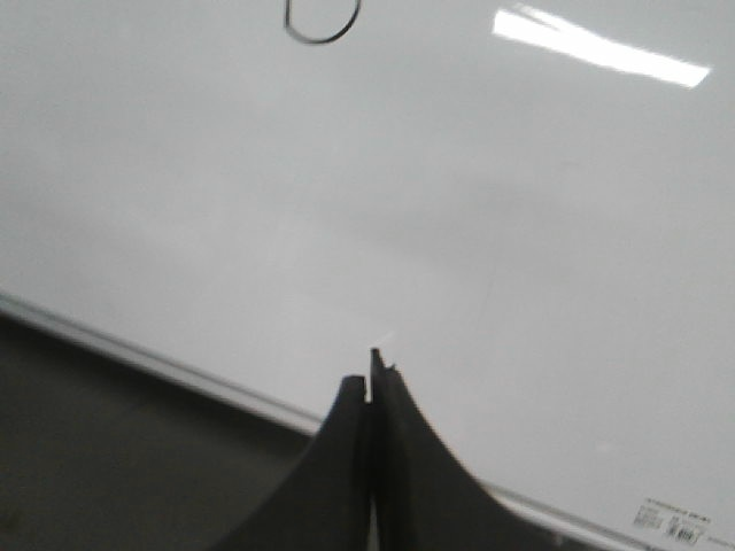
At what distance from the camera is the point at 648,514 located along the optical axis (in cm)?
42.0

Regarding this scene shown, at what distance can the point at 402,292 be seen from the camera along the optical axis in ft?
1.358

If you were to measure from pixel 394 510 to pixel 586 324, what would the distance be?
1.137ft

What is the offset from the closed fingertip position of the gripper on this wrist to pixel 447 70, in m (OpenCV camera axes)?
(0.049, -0.152, 0.240)

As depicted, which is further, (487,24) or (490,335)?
(490,335)

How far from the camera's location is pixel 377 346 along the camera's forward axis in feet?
1.425

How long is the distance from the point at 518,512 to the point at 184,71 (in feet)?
1.354

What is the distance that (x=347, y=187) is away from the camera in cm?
39.9

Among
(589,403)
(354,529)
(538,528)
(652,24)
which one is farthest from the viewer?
(538,528)

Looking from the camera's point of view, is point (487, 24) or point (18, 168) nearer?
point (487, 24)

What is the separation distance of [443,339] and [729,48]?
248mm

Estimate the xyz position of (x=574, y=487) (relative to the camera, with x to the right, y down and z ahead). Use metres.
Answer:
(0.158, 0.169, 0.428)

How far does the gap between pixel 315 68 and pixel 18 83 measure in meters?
0.246

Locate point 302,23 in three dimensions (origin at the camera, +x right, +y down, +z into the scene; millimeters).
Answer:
(-40, -156, 371)

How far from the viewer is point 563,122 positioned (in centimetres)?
34.9

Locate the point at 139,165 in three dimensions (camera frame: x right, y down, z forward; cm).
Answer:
(-17.3, -7.5, 43.9)

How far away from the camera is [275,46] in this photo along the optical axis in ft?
1.249

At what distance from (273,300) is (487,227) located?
6.93 inches

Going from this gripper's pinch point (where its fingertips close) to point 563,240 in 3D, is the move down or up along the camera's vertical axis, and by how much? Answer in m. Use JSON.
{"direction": "up", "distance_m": 0.046}

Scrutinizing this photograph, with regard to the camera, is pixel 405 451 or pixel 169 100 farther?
pixel 169 100

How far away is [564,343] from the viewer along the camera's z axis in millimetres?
395

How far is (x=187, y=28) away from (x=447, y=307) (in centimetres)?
26.7

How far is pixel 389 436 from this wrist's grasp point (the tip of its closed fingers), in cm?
3.0

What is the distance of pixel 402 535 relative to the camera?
66 millimetres

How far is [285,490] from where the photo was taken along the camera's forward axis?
7.4 centimetres

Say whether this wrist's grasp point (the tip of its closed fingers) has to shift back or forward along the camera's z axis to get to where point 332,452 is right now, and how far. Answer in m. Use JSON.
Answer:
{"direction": "back", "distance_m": 0.034}

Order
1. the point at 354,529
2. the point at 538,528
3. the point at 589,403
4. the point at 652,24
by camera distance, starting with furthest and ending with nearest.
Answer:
the point at 538,528 > the point at 589,403 > the point at 652,24 > the point at 354,529
